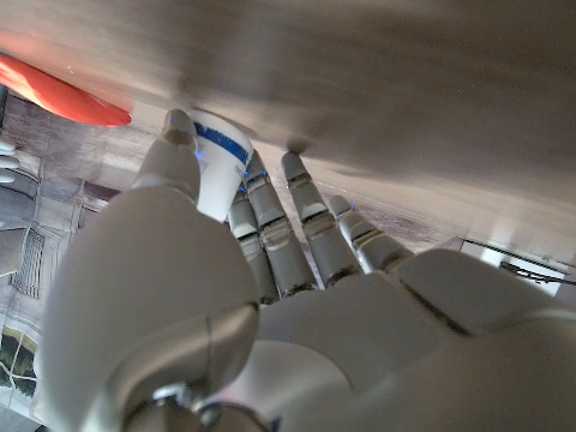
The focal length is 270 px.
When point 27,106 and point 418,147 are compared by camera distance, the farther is point 27,106.
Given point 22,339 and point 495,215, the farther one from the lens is point 22,339.
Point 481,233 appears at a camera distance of 32.3 cm.
